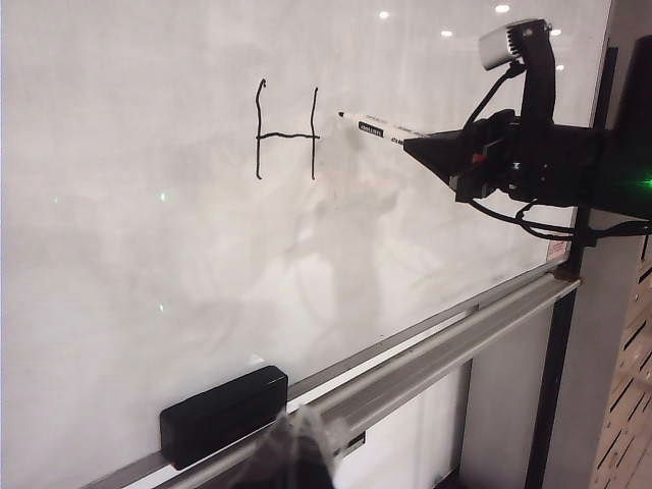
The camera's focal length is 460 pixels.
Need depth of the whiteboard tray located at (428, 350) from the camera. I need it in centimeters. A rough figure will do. 69 cm
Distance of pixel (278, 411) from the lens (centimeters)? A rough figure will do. 48 cm
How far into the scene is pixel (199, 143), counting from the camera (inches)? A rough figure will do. 15 in
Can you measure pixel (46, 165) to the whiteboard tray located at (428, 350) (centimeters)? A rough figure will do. 55 cm
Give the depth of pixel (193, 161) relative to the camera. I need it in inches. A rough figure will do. 15 in
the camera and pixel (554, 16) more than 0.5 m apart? yes
